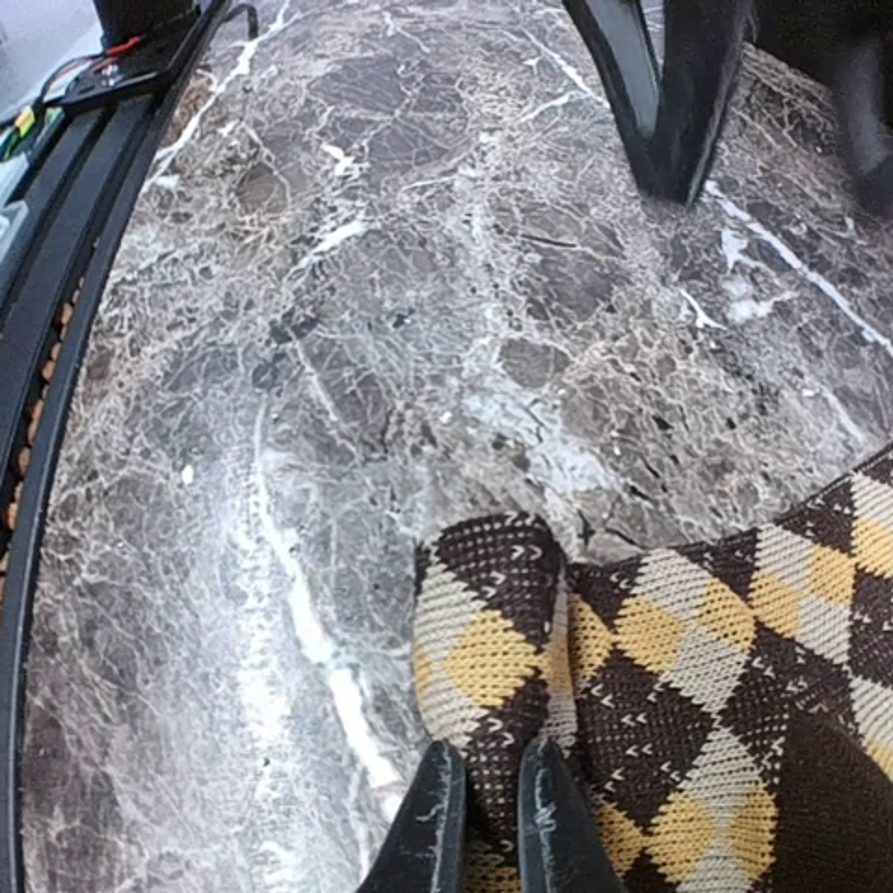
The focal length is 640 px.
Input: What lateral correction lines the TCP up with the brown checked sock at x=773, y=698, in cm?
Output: right 5.1 cm
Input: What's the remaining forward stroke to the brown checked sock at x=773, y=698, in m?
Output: 0.010 m
